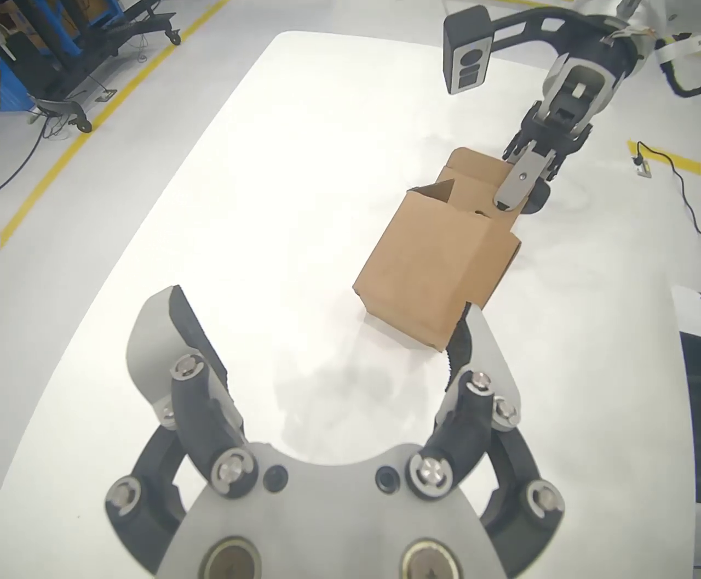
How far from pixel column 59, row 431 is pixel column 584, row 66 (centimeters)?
52.1 cm
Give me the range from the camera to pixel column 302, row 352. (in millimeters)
235 mm
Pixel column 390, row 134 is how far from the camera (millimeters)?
344 mm
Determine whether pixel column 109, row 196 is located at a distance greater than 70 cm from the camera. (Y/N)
Y
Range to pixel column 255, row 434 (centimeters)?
20.9 cm
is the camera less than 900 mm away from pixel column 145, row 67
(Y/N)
N
